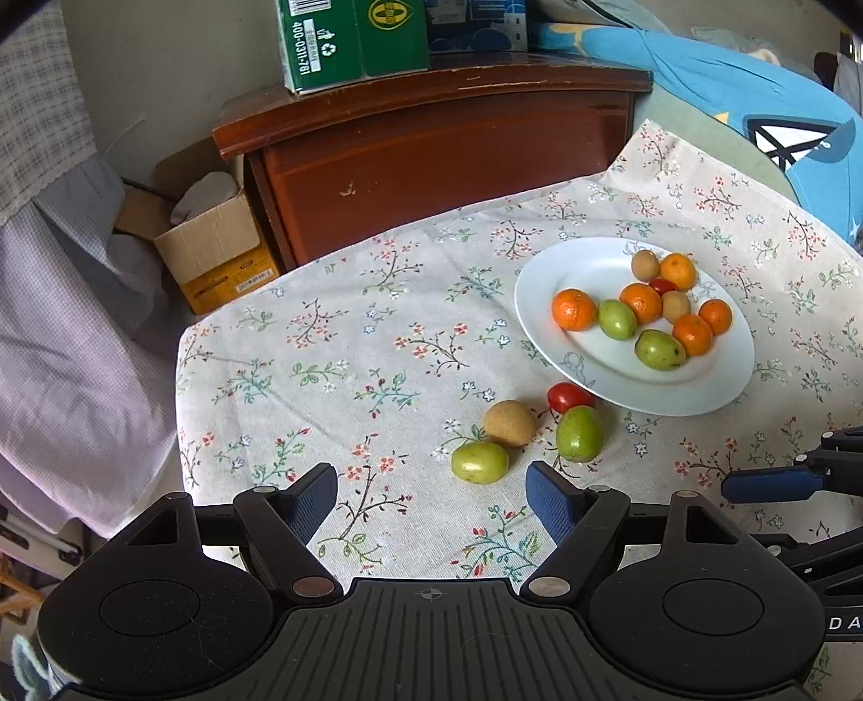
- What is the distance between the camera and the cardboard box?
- 416 mm
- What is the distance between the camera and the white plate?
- 326 mm
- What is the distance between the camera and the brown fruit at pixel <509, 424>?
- 220 mm
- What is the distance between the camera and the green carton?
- 229 mm
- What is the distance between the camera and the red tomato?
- 233 mm
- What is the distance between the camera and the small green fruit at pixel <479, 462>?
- 209 mm
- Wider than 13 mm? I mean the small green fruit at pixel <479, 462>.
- yes
